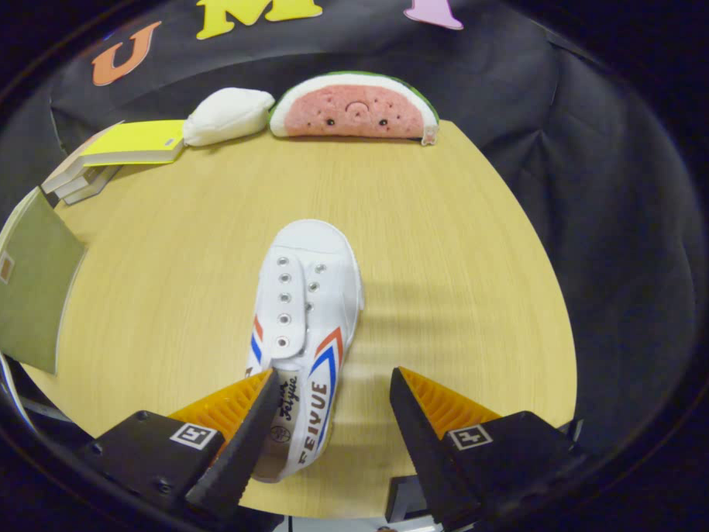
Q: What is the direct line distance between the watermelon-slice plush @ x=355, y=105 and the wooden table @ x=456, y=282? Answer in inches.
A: 13.2 inches
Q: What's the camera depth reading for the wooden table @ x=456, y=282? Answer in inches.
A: 9.0 inches
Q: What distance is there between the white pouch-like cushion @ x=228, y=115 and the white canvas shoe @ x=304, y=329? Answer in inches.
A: 17.2 inches
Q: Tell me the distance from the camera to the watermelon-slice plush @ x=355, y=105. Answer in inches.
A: 12.4 inches
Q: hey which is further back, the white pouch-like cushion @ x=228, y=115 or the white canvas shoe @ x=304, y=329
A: The white pouch-like cushion
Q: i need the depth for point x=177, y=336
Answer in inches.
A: 7.2 inches
